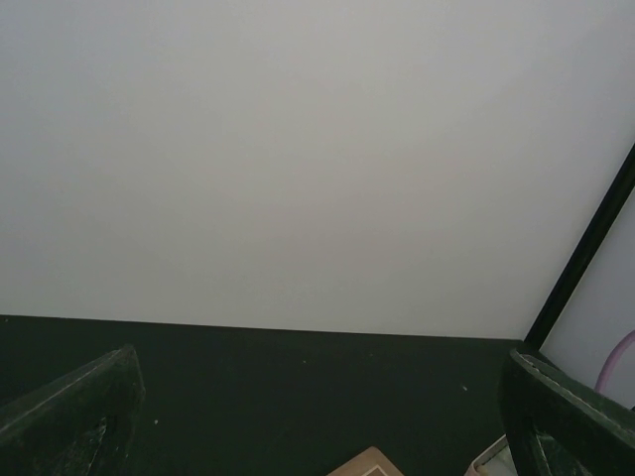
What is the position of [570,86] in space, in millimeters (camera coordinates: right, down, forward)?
(448, -275, 688)

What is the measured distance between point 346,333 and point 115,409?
2.286ft

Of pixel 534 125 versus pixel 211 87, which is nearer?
pixel 211 87

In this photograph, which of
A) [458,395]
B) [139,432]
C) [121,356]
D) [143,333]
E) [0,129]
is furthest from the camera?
[458,395]

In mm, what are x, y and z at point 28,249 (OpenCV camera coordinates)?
(-423, 12, 562)

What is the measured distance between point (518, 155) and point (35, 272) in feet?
2.751

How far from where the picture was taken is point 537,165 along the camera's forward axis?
749 mm

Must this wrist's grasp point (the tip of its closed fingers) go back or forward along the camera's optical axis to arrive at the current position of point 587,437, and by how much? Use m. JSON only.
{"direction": "back", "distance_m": 0.031}

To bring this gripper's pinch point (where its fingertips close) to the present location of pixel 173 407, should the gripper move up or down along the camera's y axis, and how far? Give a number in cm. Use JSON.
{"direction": "down", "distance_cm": 17.9}

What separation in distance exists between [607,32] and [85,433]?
0.886 meters

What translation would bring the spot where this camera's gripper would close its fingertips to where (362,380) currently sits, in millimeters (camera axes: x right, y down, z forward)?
(71, 196, 545)

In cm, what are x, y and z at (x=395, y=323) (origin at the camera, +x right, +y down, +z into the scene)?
(16.2, 17.6, 82.9)

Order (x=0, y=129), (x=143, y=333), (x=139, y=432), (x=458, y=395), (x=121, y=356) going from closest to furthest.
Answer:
(x=121, y=356)
(x=139, y=432)
(x=0, y=129)
(x=143, y=333)
(x=458, y=395)

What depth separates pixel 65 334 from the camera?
1.851 ft

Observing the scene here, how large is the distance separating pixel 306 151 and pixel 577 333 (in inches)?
29.97

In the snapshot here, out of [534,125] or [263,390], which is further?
[534,125]

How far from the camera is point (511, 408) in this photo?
0.294 feet

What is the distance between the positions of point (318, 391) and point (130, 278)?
1.142 feet

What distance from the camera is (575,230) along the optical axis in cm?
86.1

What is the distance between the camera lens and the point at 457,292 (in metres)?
0.841

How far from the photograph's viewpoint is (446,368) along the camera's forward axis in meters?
0.737

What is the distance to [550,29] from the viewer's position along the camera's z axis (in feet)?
2.066

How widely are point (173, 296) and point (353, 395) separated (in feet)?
1.110

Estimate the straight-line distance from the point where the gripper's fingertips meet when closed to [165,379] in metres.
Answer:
0.513

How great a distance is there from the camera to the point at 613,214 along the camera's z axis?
2.740 feet

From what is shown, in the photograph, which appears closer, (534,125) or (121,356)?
(121,356)

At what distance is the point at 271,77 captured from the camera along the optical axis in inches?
21.54
